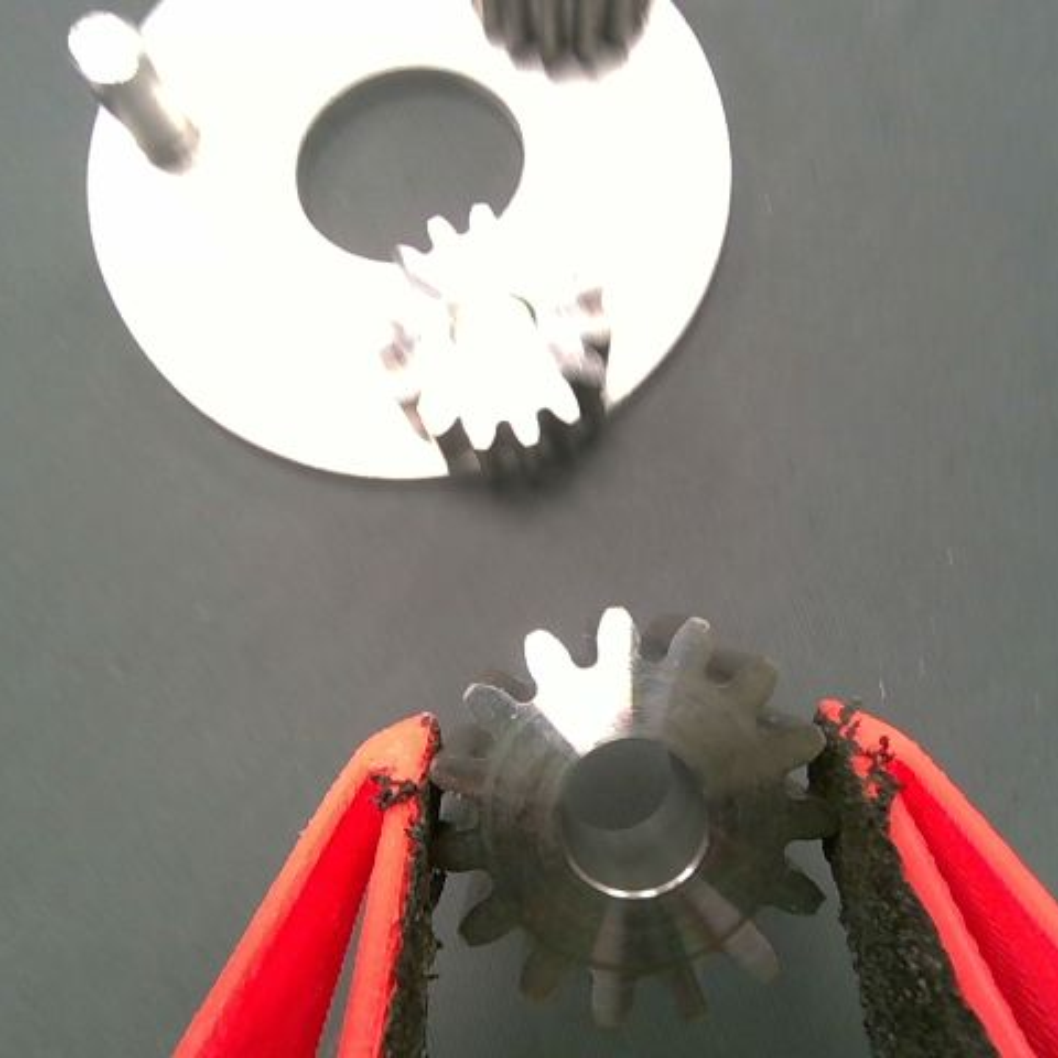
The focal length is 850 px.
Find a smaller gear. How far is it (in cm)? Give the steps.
Position in the image: (622, 827)
Edge pixels: (607, 614), (649, 975)
Apparent size = √((649 - 607)² + (975 - 614)²) = 363 px
Real size ≈ 3.5 cm
Distance from the camera = focal length · real size / apparent size = 850 · 3.5 / 363 = 8.2 cm
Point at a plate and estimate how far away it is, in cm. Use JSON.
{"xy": [236, 331], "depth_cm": 18.2}
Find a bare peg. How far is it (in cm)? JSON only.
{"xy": [124, 76], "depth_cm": 16.5}
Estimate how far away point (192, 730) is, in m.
0.167
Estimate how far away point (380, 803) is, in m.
0.080
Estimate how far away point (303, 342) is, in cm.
18.1
